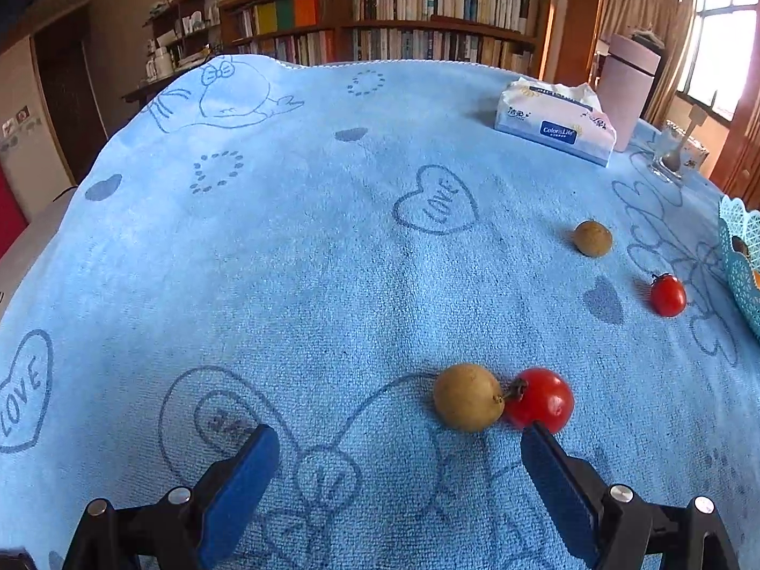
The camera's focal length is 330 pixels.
Operator: Considering only the tissue pack and the round brown fruit @ column 467, row 393, is the tissue pack in the background or the foreground?
Robot: the background
Operator: Suppose you stand behind the camera facing the same way. Which shoulder, left or right, is the tissue pack farther from?
Robot: left
Operator: If they were matching objects, which would take up more pixels in this wrist-camera shot, the round brown fruit @ column 467, row 393 or the tissue pack?
Robot: the round brown fruit
Operator: Moving the tissue pack which way, right or left, would make it less off-centre in the picture?
Robot: left
Operator: Which of the round brown fruit @ column 467, row 393 or the tissue pack would leave less free room in a box after being packed?
Robot: the tissue pack
Operator: If you wanted to hide one of these under the other, which would go on top, the tissue pack or the round brown fruit @ column 467, row 393?
Robot: the tissue pack
